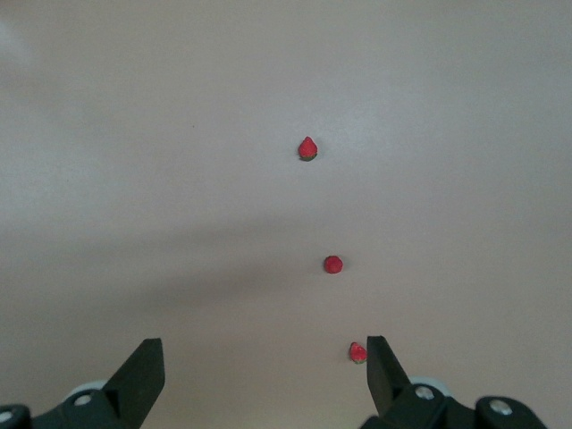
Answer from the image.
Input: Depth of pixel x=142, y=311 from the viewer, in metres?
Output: 0.651 m
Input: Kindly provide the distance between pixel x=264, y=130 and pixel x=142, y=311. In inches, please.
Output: 16.1 in
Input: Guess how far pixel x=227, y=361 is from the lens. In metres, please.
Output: 0.664 m
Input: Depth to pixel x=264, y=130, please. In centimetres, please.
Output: 60.6 cm
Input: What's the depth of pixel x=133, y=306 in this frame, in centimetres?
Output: 65.0 cm
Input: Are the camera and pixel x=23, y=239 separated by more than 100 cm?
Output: no
